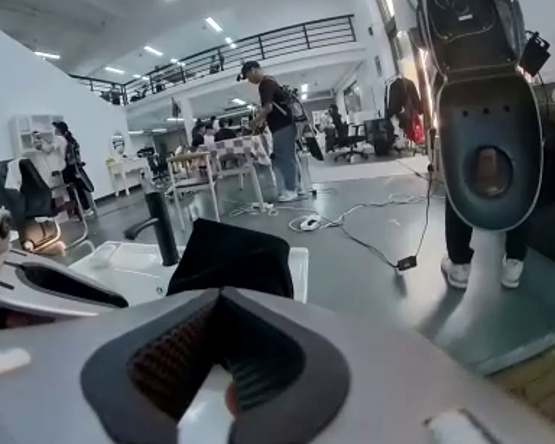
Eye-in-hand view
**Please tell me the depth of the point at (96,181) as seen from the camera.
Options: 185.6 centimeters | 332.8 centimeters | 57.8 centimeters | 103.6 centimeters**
332.8 centimeters

